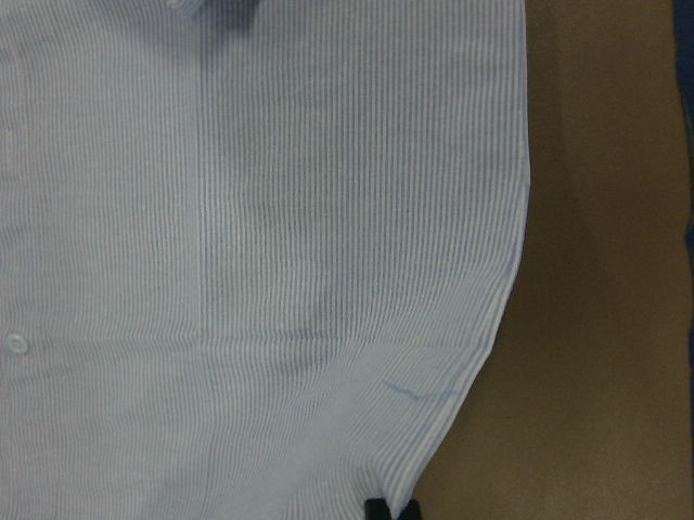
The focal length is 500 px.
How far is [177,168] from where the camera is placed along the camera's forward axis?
0.252 meters

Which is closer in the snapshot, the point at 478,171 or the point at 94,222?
the point at 478,171

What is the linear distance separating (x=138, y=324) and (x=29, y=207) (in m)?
0.089

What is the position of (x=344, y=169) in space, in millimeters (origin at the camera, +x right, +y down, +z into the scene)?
(-2, -42, 234)

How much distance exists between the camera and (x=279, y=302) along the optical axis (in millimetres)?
246

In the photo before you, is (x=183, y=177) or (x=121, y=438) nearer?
(x=183, y=177)

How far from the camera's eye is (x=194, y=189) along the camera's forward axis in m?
0.251

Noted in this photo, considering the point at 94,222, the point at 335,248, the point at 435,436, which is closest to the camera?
the point at 435,436

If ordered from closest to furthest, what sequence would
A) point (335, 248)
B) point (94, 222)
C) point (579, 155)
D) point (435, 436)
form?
point (435, 436) → point (579, 155) → point (335, 248) → point (94, 222)

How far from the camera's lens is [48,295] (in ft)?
0.895

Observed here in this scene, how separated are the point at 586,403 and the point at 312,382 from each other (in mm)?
124

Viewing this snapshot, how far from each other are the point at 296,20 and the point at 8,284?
0.211 meters

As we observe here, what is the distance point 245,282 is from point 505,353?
0.128 m

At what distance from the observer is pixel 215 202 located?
249mm

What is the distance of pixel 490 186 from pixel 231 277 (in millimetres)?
131

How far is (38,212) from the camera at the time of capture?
27.0 centimetres

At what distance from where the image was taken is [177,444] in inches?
10.40

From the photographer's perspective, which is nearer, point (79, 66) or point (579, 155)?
point (579, 155)

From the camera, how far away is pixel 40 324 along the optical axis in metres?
0.275

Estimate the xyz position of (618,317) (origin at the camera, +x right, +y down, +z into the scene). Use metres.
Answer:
(0.116, 0.026, 0.215)

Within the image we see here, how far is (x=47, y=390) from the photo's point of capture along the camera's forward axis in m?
0.280

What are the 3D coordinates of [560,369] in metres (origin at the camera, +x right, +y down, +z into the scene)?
(0.094, 0.050, 0.223)

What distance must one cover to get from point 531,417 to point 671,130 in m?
0.136
